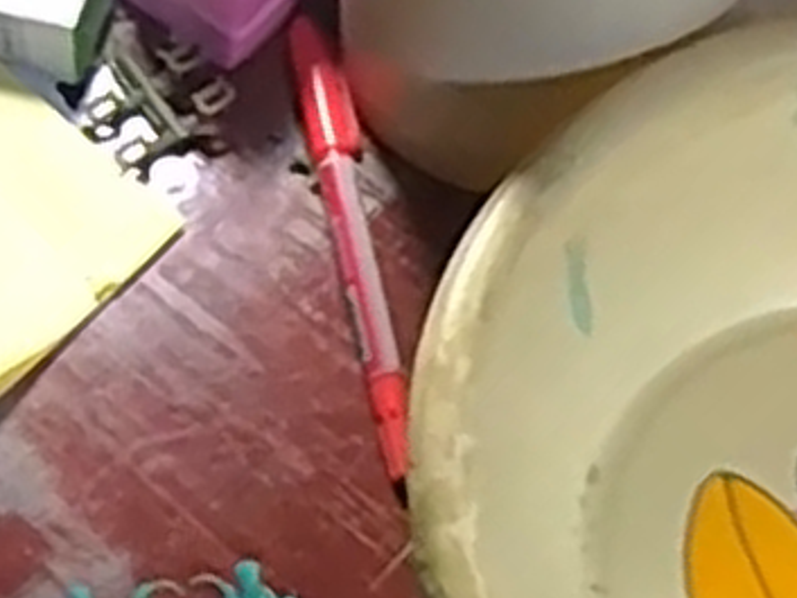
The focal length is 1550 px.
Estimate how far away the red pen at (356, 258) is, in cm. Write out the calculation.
Opposite edges: (298, 18), (407, 475)
True size parallel to the image plane ≈ 12.6 cm
Apparent size = sqrt((407 - 298)^2 + (475 - 18)^2) = 470 px
Depth = focal length * true size / apparent size = 1550 * 12.6 / 470 = 41.6 cm
